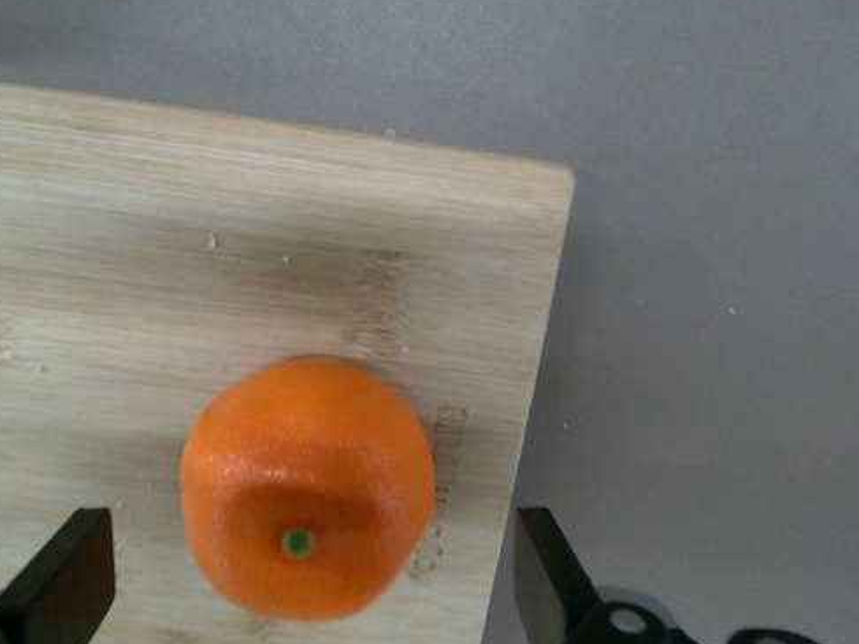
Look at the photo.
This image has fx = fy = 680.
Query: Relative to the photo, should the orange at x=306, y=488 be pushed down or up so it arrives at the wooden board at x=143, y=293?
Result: up
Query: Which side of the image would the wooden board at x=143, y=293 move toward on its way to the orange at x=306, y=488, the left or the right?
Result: right
